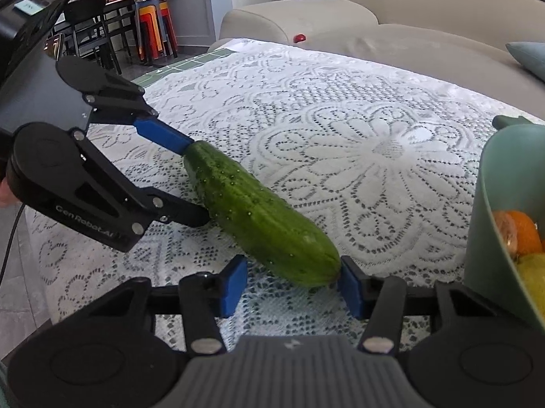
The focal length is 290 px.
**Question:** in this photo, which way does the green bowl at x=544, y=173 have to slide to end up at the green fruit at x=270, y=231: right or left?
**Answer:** left

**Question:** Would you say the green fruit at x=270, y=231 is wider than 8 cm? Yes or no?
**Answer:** no

